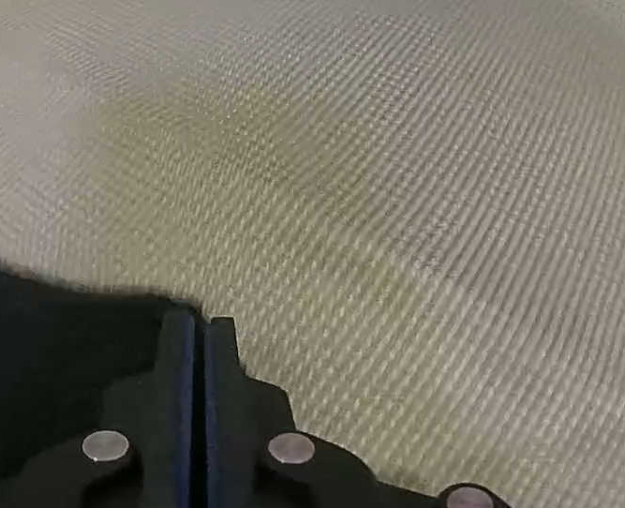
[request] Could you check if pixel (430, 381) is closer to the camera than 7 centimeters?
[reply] no
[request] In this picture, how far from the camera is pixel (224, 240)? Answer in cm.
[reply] 14.6 centimeters from the camera.
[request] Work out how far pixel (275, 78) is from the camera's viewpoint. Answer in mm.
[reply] Somewhere near 175 millimeters.
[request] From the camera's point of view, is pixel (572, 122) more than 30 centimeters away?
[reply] no
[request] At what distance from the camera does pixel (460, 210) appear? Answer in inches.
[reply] Roughly 5.9 inches.
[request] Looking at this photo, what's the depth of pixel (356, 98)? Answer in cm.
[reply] Approximately 17.1 centimeters.
